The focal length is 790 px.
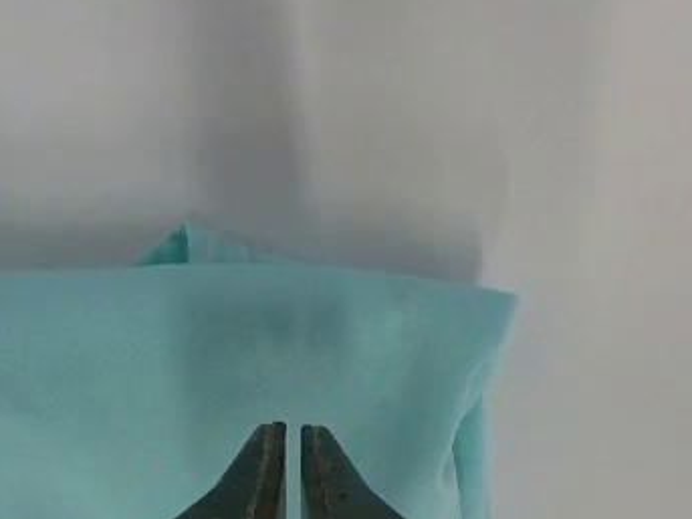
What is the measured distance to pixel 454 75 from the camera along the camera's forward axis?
0.175 meters

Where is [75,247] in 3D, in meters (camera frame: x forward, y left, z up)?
(0.186, 0.065, 0.003)

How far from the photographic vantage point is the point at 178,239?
0.184 meters

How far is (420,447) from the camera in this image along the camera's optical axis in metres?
0.164

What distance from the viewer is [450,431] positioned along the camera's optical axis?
0.531 feet

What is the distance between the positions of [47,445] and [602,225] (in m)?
0.132

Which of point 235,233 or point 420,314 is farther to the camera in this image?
point 235,233

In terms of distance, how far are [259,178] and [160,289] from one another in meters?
0.036

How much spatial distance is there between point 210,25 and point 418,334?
3.16 inches

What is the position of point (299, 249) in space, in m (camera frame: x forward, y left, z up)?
(0.184, 0.011, 0.002)

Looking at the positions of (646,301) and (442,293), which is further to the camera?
(646,301)

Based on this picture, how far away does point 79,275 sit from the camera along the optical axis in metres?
0.161

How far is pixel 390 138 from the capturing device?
0.178 metres

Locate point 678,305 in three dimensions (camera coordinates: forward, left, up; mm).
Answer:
(182, -75, -11)

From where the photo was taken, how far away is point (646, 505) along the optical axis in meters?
0.192

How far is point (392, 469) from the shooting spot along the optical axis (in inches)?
6.53

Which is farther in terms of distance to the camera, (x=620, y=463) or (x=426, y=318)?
(x=620, y=463)

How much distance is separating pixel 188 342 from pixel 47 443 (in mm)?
41

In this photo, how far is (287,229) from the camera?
183 mm

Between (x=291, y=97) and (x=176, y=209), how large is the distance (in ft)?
0.119
